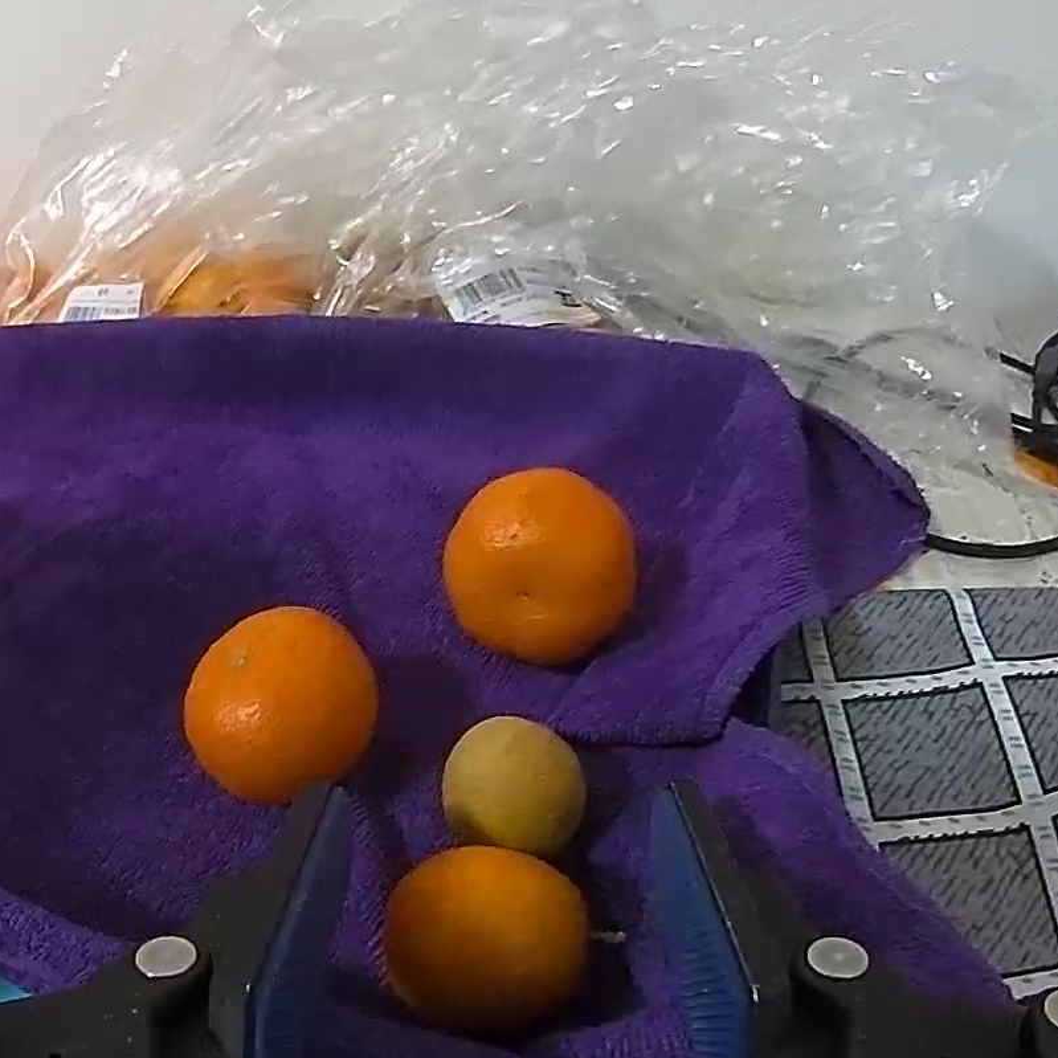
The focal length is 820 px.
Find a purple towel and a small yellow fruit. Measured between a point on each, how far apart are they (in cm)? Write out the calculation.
Purple towel: at (156, 478), depth ≈ 25.0 cm
Small yellow fruit: at (510, 783), depth ≈ 13.9 cm
Difference in the image plane ≈ 13.4 cm
Depth difference = 25.0 - 13.9 = 11.1 cm
Straight-line distance = sqrt(difference in the image plane^2 + depth difference^2) = sqrt(13.4^2 + 11.1^2) = 17.4 cm
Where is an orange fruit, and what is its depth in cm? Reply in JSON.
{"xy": [282, 699], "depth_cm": 14.6}
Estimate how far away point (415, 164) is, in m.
0.307
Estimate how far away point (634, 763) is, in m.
0.158
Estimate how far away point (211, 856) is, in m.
0.151
